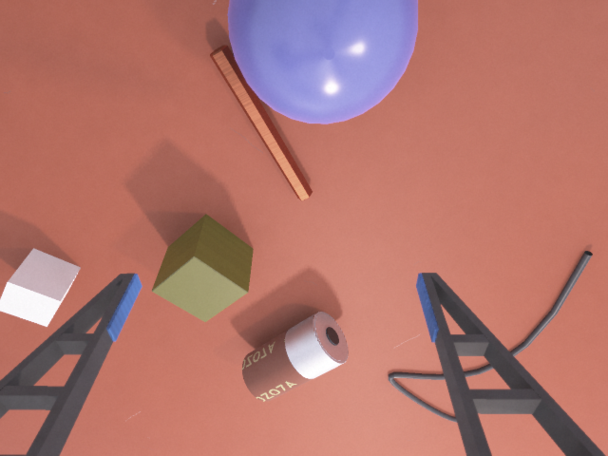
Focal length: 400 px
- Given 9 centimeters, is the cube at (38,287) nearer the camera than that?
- no
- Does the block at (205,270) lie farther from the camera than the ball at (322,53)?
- yes
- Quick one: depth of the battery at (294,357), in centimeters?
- 23.0 centimeters from the camera.
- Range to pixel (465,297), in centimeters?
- 24.3 centimeters, roughly.
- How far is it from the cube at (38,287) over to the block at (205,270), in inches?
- approx 3.6 inches
